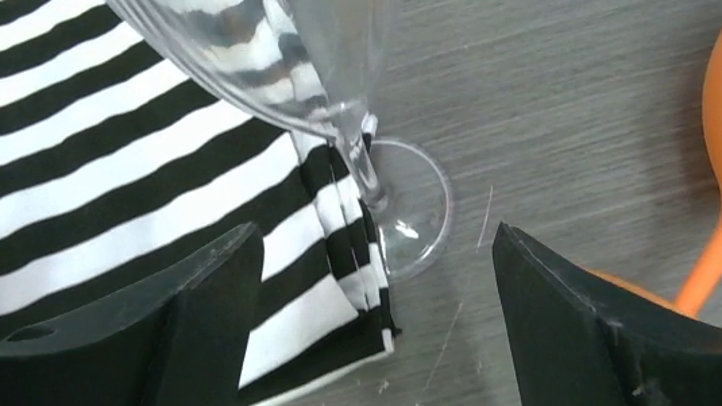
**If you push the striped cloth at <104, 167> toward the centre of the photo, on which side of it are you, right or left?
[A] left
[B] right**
A

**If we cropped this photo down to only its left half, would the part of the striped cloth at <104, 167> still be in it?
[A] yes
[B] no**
A

